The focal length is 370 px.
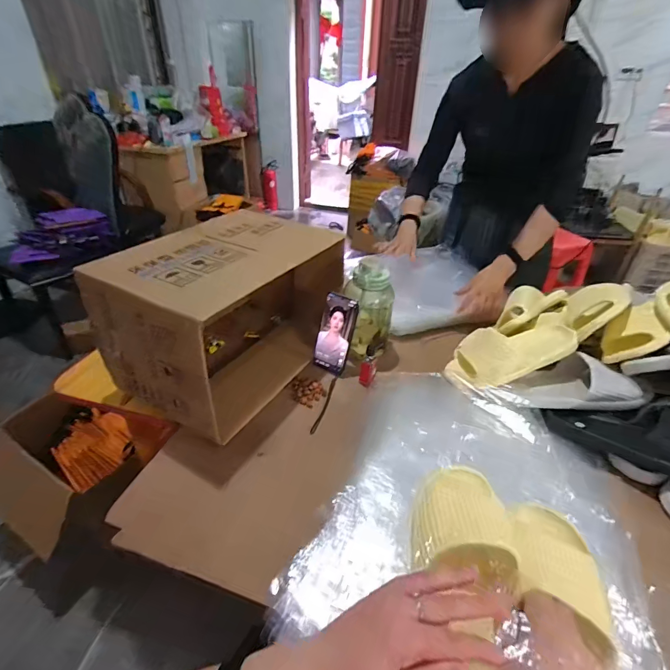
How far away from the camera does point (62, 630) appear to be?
948mm

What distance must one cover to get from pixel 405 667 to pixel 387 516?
220 mm

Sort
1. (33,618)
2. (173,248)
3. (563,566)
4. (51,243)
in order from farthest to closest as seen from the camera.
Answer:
(51,243), (33,618), (173,248), (563,566)

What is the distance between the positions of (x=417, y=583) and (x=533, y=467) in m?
0.33

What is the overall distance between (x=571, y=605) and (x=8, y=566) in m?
1.41

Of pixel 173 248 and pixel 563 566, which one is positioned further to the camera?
pixel 173 248

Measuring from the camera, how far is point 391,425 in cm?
65.9

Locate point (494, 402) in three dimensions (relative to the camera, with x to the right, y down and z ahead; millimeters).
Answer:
(282, 120, 651)

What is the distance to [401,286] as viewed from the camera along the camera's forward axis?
1232 millimetres

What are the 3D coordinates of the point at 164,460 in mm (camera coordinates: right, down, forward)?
(-259, 190, 557)

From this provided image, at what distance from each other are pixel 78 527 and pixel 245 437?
2.193 ft

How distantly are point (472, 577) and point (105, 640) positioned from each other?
1.08m

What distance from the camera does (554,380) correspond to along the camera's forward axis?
72.9 centimetres

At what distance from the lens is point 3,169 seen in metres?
2.03

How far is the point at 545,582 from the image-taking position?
36.1cm

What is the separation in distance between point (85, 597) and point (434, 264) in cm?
137.5

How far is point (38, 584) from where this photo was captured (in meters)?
0.98

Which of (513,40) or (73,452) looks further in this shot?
(73,452)

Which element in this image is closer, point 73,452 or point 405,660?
point 405,660

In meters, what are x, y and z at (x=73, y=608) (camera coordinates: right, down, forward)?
(-0.683, 0.715, 0.961)

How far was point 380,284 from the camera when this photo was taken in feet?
2.39

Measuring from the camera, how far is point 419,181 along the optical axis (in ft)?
4.00

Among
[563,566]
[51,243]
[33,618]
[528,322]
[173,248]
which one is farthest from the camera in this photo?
[51,243]
